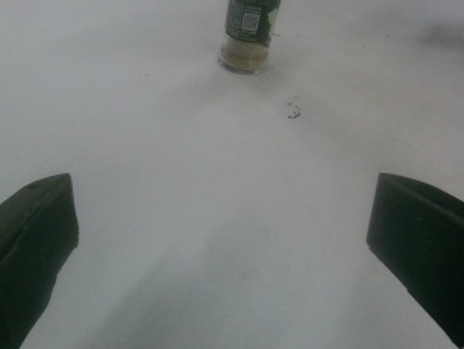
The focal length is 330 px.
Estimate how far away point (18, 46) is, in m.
0.270
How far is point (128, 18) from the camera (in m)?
0.319
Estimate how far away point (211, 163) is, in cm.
19.5
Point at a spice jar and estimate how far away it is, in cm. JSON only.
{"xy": [250, 11], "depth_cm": 22.8}
